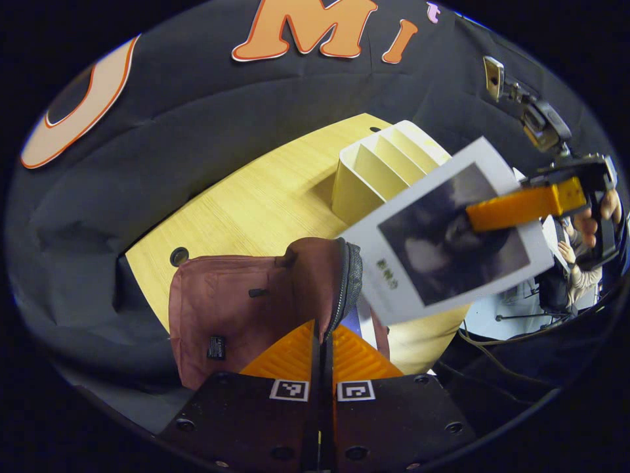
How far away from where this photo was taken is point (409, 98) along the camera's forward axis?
2.161 feet

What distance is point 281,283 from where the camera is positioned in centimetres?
35.4

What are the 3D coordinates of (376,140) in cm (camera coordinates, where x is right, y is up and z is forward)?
(14.4, 25.7, 43.5)

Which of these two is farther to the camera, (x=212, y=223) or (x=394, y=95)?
(x=394, y=95)

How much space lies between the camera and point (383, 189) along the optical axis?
44.6cm

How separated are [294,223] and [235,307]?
0.26 metres

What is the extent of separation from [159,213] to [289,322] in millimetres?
428

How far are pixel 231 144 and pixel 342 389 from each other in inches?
21.02

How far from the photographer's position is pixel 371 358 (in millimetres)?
88

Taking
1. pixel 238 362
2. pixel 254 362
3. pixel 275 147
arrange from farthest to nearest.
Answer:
pixel 275 147 > pixel 238 362 > pixel 254 362

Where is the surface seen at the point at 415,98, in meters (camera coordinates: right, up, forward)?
(0.439, 0.699, 0.661)

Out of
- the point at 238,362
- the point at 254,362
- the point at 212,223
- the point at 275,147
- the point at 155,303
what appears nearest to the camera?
the point at 254,362

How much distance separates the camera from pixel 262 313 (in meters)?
0.33

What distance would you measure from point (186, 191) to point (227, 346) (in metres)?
0.41

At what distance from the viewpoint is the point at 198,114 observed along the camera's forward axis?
0.929 feet

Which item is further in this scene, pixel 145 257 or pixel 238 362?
pixel 145 257

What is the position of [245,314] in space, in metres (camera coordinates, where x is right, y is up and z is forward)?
(-0.118, -0.148, 0.318)

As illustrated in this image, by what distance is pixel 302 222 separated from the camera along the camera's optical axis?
1.638ft

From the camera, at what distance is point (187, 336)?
26.5cm

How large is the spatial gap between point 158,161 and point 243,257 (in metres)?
0.28

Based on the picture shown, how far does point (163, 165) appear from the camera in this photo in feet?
1.04

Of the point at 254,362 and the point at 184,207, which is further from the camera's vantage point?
the point at 184,207

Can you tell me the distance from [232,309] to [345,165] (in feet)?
1.16
